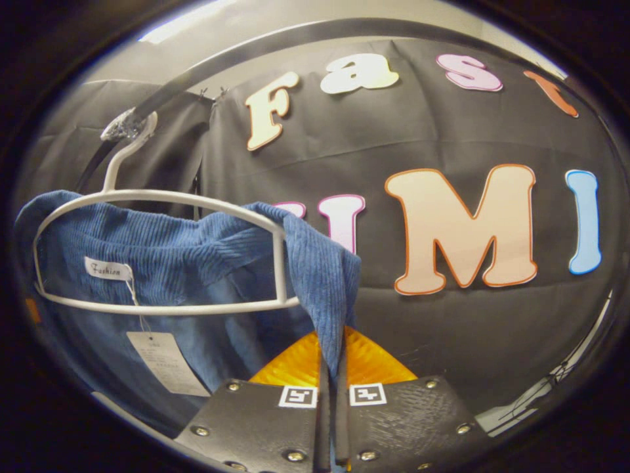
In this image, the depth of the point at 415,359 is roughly 369 mm.
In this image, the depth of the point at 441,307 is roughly 368 mm.
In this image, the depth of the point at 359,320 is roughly 446 mm.
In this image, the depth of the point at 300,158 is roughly 584 mm.
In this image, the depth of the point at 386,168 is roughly 446 mm.
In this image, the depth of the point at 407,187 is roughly 410 mm.
